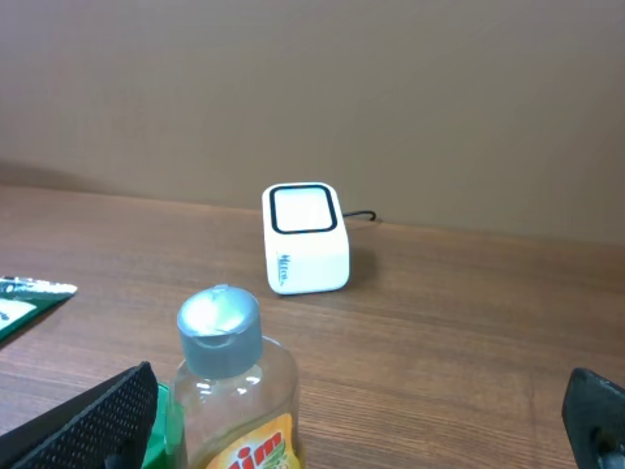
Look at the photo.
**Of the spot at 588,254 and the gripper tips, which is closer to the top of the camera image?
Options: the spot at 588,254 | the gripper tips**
the spot at 588,254

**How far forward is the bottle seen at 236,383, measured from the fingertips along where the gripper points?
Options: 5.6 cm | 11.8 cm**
5.6 cm

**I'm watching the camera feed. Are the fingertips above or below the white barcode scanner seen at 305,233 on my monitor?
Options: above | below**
below

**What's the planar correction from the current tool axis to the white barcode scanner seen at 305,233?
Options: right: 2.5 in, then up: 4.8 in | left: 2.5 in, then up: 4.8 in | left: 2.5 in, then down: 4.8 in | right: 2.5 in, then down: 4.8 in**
left: 2.5 in, then down: 4.8 in

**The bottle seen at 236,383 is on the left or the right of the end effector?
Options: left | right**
left

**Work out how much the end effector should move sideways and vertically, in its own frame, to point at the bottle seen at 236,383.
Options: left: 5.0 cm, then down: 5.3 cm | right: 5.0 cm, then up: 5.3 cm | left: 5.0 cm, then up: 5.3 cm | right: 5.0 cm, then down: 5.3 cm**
left: 5.0 cm, then down: 5.3 cm

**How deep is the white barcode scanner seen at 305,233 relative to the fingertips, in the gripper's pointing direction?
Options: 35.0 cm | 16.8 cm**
35.0 cm

